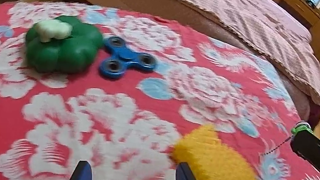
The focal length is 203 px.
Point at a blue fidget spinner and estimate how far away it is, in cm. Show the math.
Location: (127, 58)
Edge pixels: (109, 56), (156, 65)
Size in the image = sqrt((156 - 109)**2 + (65 - 56)**2) = 48 px
Real size ~ 5.6 cm
Distance = focal length * real size / size in the image = 203 * 5.6 / 48 = 23.7 cm
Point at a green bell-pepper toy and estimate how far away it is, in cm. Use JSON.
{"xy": [61, 47], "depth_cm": 18.9}
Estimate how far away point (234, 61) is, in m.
0.323
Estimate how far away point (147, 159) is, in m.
0.174
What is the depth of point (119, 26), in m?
0.284
